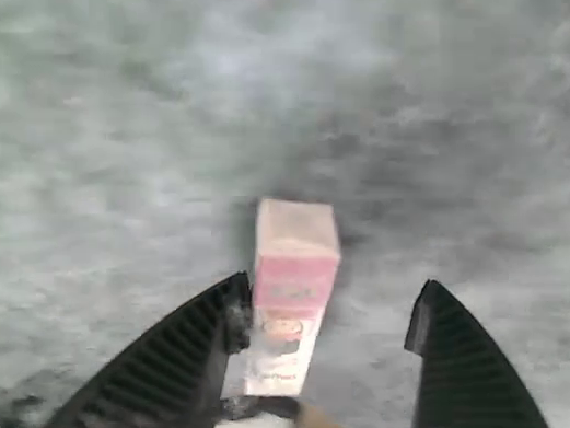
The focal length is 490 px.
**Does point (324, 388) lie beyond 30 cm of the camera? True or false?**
False.

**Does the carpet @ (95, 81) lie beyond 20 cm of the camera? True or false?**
False.

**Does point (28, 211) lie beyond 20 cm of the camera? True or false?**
False.

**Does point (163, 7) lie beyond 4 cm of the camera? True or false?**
True.

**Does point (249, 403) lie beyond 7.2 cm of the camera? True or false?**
True.

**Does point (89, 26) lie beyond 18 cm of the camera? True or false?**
False.

